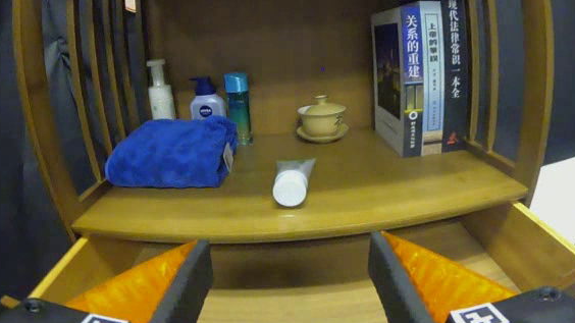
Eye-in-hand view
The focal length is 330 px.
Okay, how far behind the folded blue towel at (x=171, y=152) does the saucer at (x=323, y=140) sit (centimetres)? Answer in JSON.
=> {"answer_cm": 14.9}
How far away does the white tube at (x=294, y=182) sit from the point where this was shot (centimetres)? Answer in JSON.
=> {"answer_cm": 39.1}
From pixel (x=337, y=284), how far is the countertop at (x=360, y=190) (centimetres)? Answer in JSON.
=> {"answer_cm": 15.1}
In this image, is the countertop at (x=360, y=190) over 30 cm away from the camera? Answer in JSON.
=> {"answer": true}
